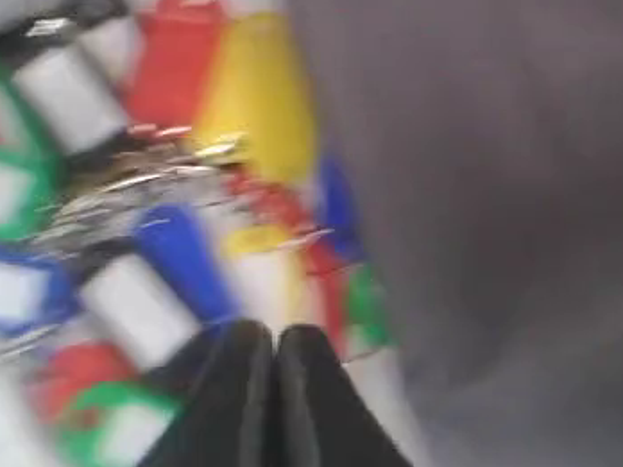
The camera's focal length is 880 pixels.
[INFO] range to the spot at pixel <40, 2>: 229mm
[INFO] distance camera to the spot at pixel <230, 142>: 233mm
[INFO] range offset the spot at pixel <126, 303> behind the spot at pixel <235, 376>: 127mm
[INFO] point-to-point distance the spot at pixel <487, 312>–the spot at pixel <9, 451>: 123mm
[INFO] distance camera to the spot at pixel <9, 451>: 220mm
